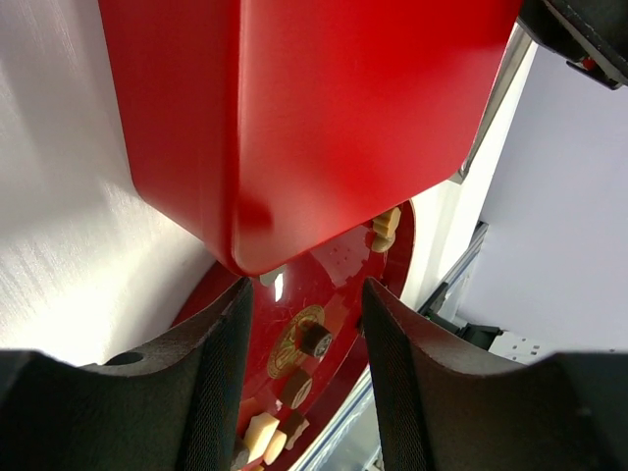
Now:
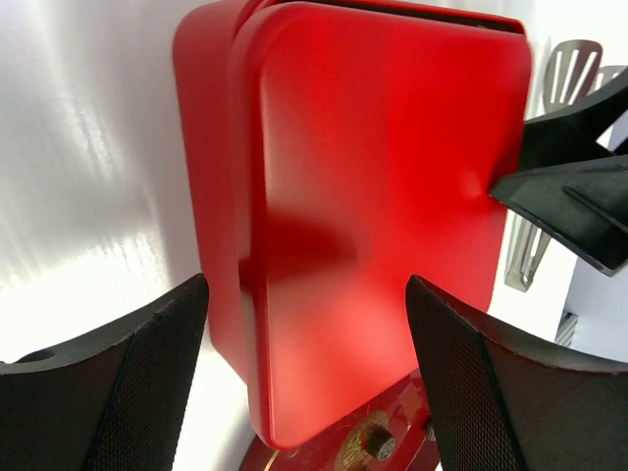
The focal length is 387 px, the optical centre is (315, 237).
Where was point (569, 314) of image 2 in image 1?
[481, 222]
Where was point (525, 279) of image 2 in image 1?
[462, 169]
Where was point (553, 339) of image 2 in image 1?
[468, 244]
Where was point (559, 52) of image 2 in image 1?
out of view
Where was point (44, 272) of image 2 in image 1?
out of view
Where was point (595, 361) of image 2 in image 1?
on the gripper
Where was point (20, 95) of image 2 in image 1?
out of view
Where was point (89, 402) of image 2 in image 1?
on the gripper
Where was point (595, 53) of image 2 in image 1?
out of view
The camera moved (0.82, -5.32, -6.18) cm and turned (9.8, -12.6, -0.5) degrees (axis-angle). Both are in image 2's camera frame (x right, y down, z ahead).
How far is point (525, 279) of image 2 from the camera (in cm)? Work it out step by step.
Same point in image 1: (462, 169)
Lens distortion: small
Corrected for the turn = (462, 169) rotated by (-9.8, 12.6, 0.5) degrees = (567, 234)
Parallax in y = 234 − 279 = -45 px
Pixels from centre = 234 − 237 = -3 px
Depth = (focal length × move down − pixels from centre × move ahead) ÷ parallax = (387 × (-5.32) − (-3) × (-6.18)) ÷ (-45) = (-2058.84 − 18.54) ÷ (-45) = -2077.38 ÷ (-45) = 46.2 cm
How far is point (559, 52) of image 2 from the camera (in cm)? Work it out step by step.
Same point in image 1: out of view, so can't triangulate
Estimated depth ≈ 35.3 cm
